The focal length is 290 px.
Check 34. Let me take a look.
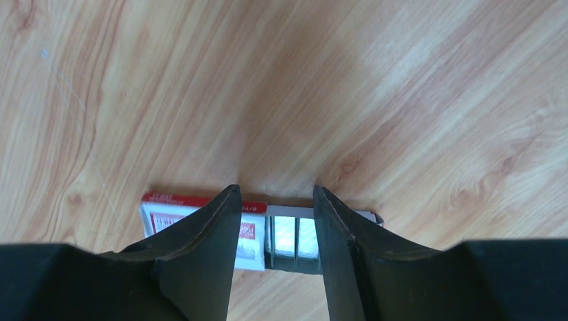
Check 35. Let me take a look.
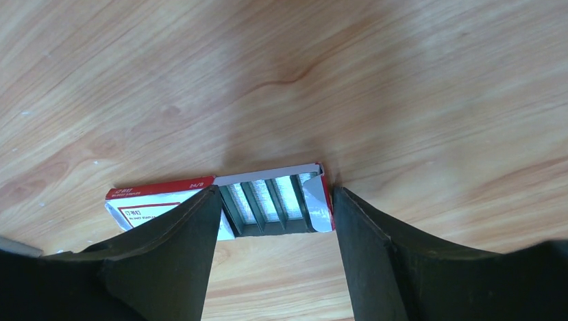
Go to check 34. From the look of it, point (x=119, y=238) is 18.2 cm from the camera.
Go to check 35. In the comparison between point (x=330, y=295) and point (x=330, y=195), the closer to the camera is point (x=330, y=195).
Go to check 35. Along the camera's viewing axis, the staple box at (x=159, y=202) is 16.1 cm out.
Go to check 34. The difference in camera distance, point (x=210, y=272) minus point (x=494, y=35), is -2.7 cm.
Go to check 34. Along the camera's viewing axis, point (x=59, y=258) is 3.3 cm out.
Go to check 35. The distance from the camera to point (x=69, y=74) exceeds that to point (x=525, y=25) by 3.4 cm.
